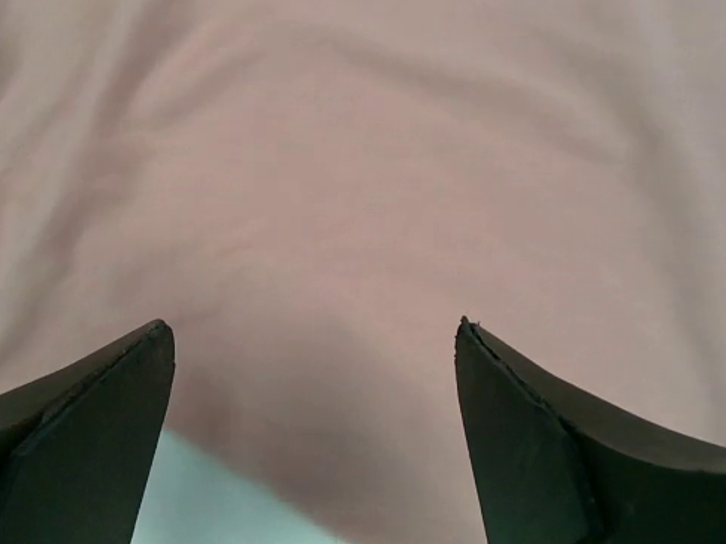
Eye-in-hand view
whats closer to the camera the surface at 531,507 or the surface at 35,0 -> the surface at 531,507
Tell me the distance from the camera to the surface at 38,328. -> approx. 23.9 cm
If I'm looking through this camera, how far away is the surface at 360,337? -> approx. 24.7 cm
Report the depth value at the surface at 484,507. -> approx. 12.3 cm
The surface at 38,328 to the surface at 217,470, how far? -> approx. 9.6 cm
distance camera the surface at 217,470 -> approx. 24.4 cm
